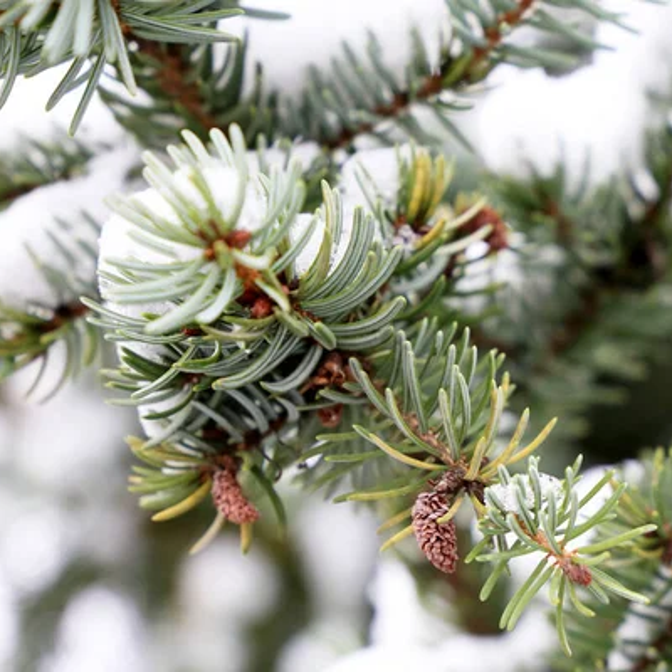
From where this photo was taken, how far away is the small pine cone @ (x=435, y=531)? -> about 25.9 centimeters
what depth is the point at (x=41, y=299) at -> about 33.3 centimeters
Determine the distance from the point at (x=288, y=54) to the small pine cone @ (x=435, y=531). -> about 15.9 centimeters
